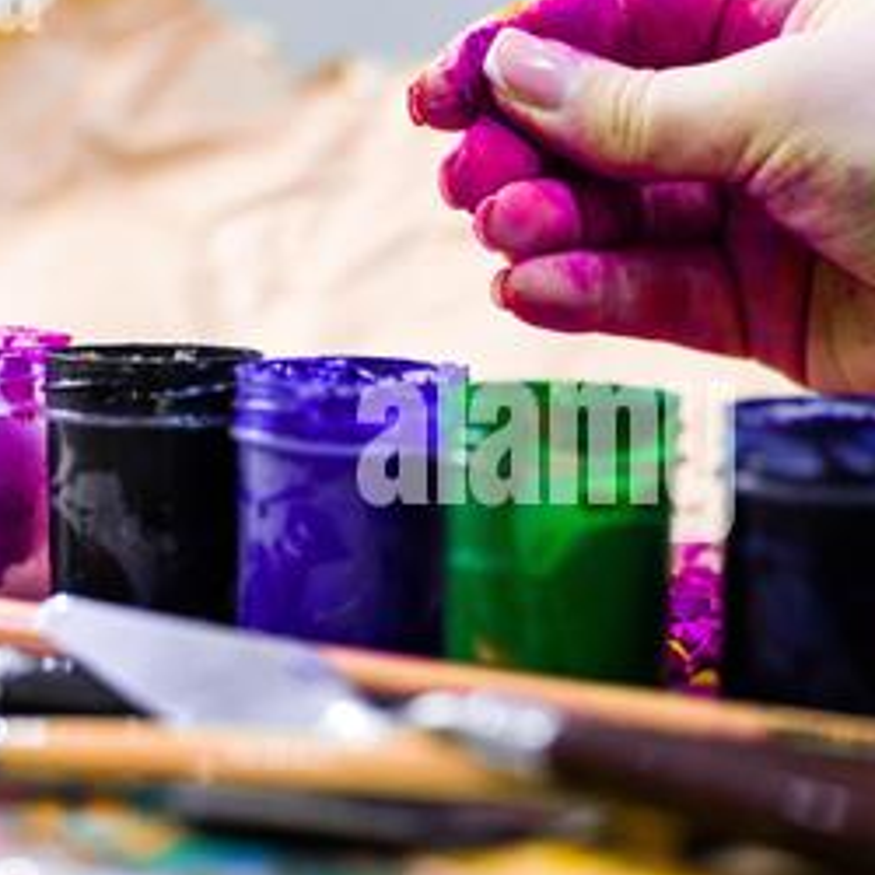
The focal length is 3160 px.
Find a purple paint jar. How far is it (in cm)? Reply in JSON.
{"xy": [341, 498], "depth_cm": 51.3}
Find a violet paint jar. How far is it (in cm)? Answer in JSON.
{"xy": [841, 554], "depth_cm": 48.2}
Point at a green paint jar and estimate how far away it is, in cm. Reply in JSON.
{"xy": [558, 526], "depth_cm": 49.5}
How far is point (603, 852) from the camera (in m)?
0.456
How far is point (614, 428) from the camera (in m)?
0.506
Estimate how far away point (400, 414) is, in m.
0.513
